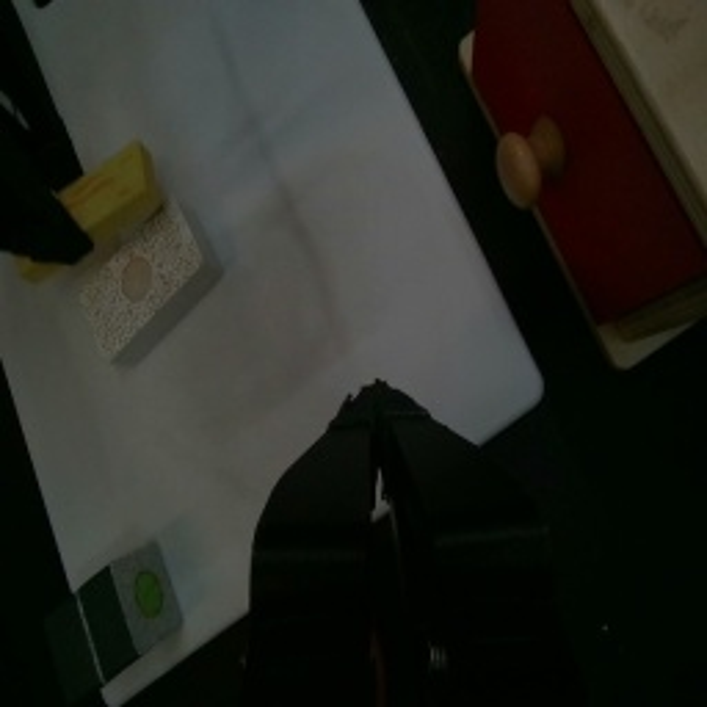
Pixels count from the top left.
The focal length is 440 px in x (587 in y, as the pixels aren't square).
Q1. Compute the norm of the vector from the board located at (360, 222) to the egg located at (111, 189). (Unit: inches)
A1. Roughly 5in

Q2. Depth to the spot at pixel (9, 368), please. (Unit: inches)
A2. Roughly 10in

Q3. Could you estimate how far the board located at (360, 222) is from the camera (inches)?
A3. Roughly 9in

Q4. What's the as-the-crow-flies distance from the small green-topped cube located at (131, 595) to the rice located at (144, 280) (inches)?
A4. Roughly 5in

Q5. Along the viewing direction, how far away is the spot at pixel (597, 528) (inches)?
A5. Roughly 8in

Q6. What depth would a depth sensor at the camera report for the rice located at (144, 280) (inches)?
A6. Roughly 9in

